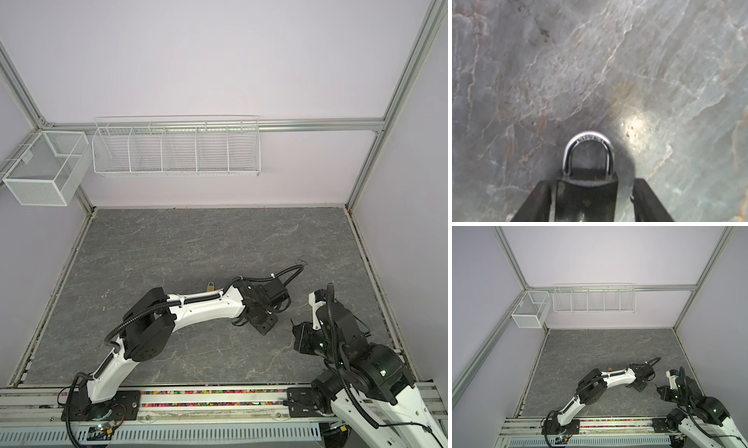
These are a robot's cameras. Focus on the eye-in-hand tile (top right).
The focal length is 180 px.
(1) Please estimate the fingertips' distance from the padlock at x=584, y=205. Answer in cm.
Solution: 0.6 cm
